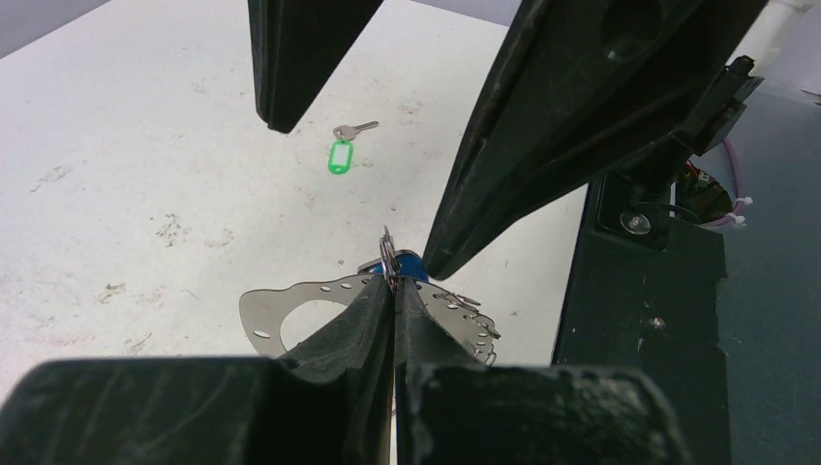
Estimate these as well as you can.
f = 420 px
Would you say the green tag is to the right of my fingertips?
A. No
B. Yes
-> A
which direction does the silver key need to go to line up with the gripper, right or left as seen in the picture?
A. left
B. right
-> B
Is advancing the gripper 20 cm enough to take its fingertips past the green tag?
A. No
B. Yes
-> A
